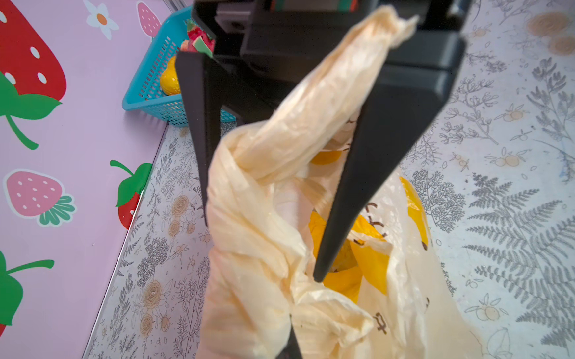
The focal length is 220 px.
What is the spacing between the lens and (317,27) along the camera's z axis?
72 mm

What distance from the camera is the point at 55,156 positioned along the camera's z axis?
14.19 inches

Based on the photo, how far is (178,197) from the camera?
1.383 feet

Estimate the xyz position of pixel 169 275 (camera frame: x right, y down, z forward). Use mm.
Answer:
(-201, 152, 356)

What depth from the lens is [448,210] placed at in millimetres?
262

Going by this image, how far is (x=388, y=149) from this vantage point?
6.9cm

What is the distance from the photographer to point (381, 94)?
0.212 ft

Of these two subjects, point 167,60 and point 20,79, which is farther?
point 167,60

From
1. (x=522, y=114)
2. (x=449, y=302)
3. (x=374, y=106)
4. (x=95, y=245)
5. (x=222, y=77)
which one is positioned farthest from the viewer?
(x=95, y=245)

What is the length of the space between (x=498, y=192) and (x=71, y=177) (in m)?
0.635

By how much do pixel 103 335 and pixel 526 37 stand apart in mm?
761

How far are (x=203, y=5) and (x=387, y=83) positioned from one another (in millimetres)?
84

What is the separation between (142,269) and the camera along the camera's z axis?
15.01 inches

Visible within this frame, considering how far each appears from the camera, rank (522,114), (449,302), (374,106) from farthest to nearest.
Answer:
(522,114)
(449,302)
(374,106)

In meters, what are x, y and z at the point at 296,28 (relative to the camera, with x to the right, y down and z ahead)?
(0.002, -0.046, 0.075)

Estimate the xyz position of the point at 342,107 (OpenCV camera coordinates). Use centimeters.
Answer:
(1.5, -1.9, 6.4)

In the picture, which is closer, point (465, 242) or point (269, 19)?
point (269, 19)

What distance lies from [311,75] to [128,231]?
52.6 centimetres

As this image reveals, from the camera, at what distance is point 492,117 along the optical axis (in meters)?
0.289

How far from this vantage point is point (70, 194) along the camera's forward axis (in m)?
0.375

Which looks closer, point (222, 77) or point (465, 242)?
point (222, 77)

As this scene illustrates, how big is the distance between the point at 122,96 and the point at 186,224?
1.049ft

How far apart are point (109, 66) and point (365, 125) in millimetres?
592
